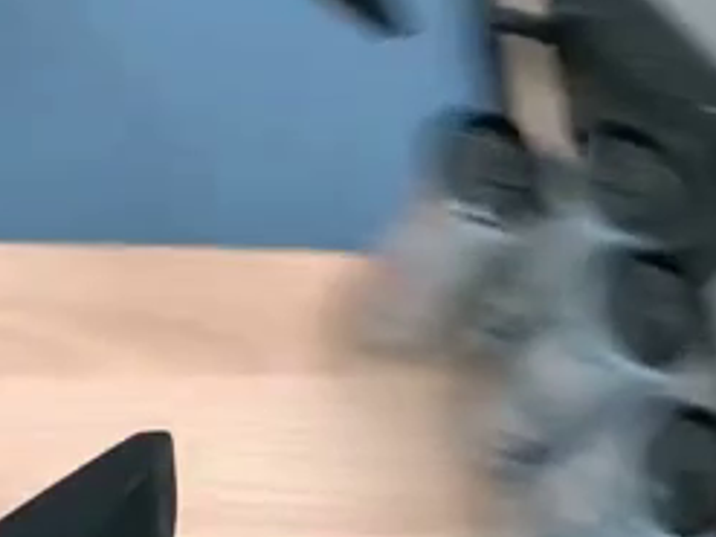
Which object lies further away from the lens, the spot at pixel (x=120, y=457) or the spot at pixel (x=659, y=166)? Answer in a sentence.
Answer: The spot at pixel (x=659, y=166) is the more distant one.
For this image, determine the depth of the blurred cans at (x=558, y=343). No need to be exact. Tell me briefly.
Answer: Around 39 centimeters.
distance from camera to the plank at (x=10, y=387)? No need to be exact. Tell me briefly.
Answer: Roughly 45 centimeters.
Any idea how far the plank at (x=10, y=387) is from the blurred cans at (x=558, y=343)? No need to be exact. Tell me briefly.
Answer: Looks like 26 centimeters.
